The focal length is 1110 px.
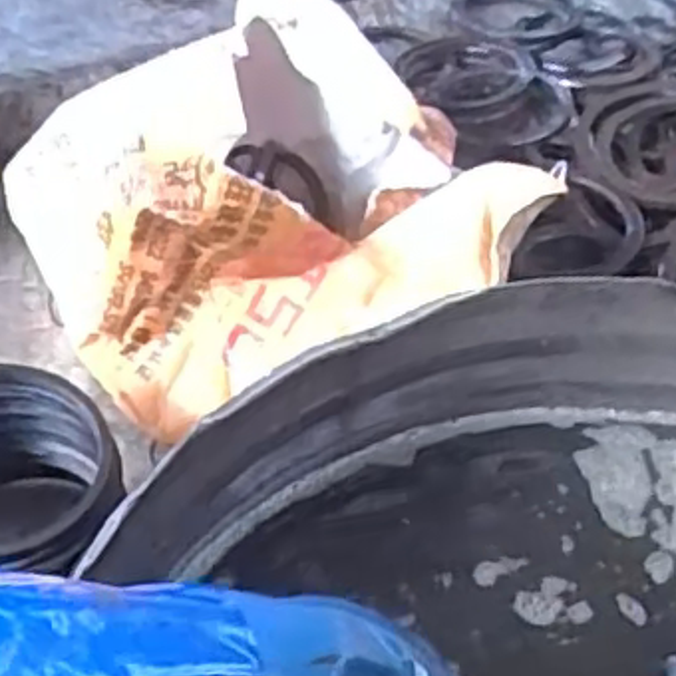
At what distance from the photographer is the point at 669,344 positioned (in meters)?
0.548

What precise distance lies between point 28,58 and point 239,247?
0.533 meters

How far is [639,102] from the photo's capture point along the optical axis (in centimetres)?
103.6

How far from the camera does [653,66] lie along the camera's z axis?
109.8cm

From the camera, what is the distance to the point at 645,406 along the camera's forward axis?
58.7 centimetres

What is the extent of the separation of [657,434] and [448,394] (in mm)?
123

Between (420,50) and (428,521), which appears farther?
(420,50)

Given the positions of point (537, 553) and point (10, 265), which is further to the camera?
point (10, 265)

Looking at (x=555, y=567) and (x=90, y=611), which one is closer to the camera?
(x=90, y=611)

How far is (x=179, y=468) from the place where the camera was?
45.0 centimetres

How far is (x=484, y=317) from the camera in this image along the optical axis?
1.697 ft

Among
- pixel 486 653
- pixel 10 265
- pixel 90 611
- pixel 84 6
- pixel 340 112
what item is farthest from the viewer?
pixel 84 6

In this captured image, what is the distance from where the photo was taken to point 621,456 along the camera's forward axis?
570mm

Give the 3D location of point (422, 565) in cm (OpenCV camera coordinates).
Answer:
(4.1, 11.1, 52.9)

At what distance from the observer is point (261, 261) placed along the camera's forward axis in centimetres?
79.9

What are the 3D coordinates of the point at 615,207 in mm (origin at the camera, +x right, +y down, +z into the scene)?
(239, -111, 962)

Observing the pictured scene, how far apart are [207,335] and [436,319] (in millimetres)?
358

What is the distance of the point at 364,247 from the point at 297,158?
211 millimetres

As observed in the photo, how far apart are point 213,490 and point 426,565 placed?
0.114m

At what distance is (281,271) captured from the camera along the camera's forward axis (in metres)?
0.812

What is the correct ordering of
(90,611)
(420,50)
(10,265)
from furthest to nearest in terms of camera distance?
(420,50), (10,265), (90,611)

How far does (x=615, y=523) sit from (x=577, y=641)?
0.222 feet

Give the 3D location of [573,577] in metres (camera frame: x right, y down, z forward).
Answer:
(0.114, 0.116, 0.524)
